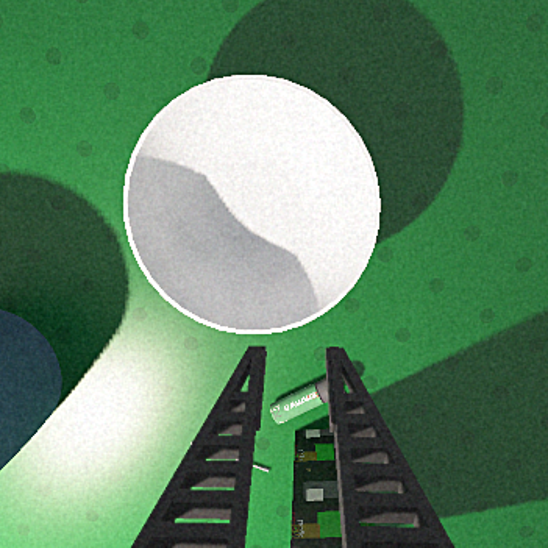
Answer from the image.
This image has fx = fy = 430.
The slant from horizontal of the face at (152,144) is 70°.
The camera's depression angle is 77°.
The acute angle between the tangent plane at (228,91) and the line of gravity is 20°.
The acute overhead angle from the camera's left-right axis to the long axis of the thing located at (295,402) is 29°.
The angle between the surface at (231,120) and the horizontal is 46°.
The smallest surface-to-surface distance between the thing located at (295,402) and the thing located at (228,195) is 0.076m.
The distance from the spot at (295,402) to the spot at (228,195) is 0.180m.
